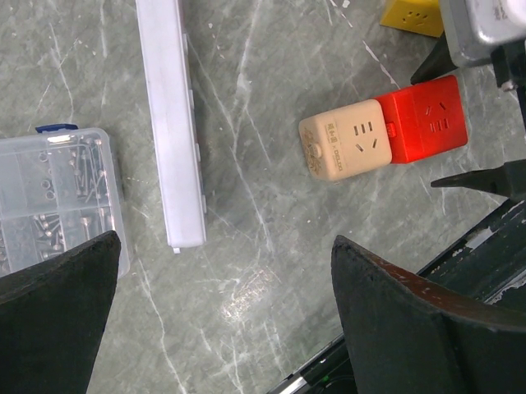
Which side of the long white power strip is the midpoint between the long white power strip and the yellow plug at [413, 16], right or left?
right

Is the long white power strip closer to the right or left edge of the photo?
left

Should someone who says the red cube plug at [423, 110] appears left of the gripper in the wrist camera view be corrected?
yes

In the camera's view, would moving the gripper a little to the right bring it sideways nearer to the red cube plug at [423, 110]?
yes

